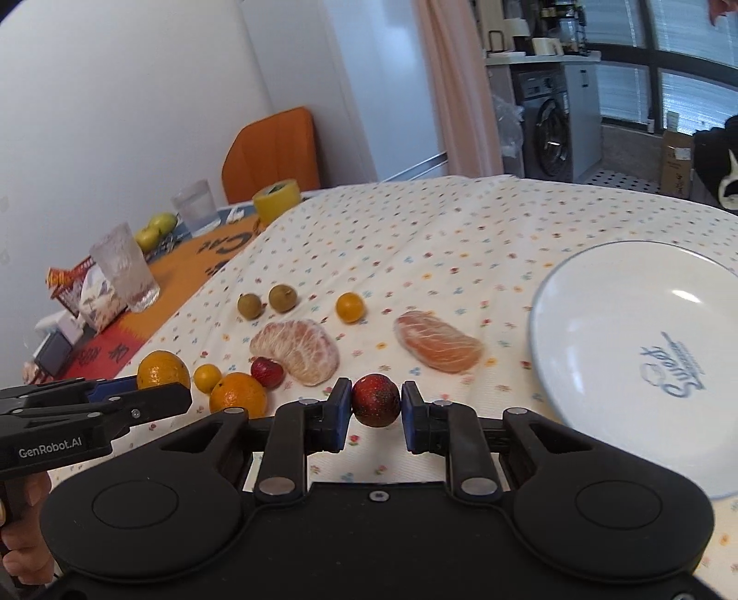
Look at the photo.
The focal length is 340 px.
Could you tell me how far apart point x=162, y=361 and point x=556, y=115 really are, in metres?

About 1.959 metres apart.

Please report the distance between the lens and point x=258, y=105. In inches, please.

It's 44.7 inches away.

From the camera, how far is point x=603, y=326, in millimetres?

Its depth is about 201 millimetres.

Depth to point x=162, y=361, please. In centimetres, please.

About 17.5 centimetres.

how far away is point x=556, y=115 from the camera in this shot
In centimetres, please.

144.7 centimetres from the camera.

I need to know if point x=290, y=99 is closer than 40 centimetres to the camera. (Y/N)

N

